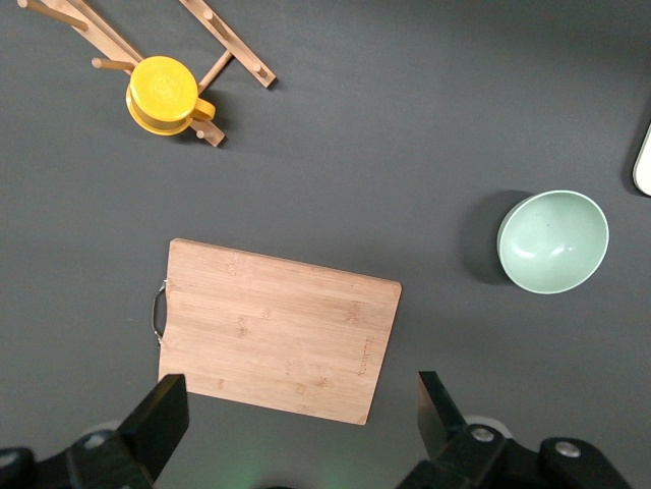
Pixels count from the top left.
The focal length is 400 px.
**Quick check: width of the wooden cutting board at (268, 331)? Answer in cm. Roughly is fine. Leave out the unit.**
32

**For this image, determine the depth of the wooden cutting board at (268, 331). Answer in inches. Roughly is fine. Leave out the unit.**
23

